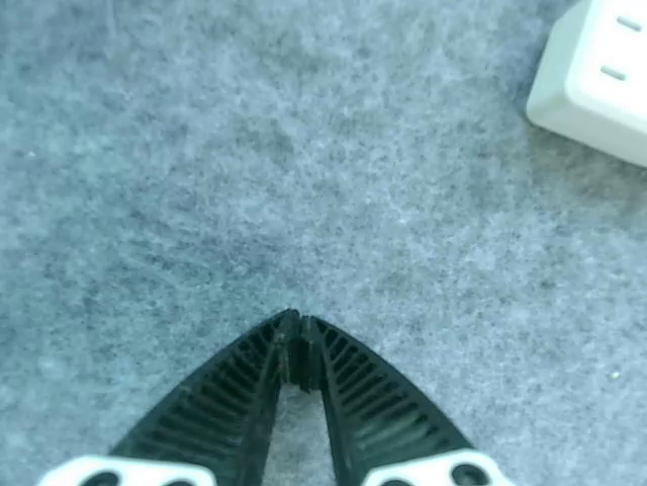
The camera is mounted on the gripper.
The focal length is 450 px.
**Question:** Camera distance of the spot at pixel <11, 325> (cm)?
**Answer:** ~13.3 centimetres.

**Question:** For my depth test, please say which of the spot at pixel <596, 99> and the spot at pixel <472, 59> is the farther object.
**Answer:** The spot at pixel <472, 59>.

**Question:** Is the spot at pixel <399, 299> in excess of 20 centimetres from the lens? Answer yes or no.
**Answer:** No.

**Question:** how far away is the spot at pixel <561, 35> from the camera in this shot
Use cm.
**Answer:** ~12.8 centimetres.

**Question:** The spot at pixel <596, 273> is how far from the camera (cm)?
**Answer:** ~13.8 centimetres.

